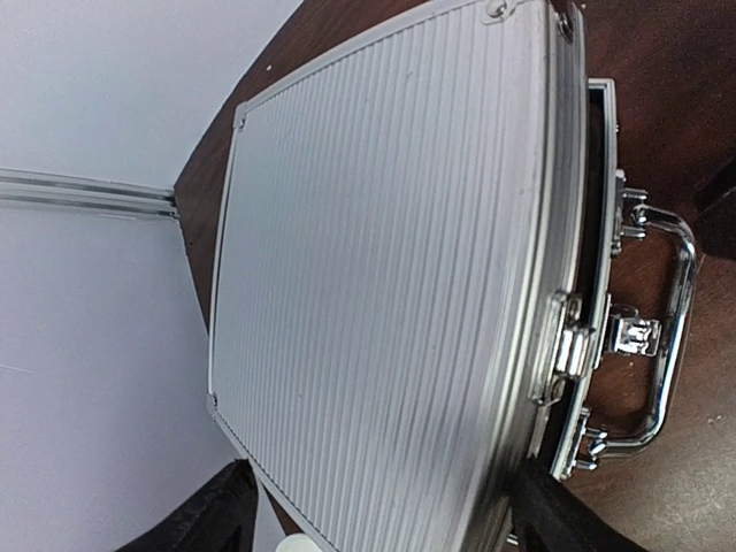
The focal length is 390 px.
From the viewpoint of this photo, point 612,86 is 12.5 cm away.
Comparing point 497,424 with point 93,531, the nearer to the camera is point 497,424.
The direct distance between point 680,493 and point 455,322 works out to 15.6 cm.
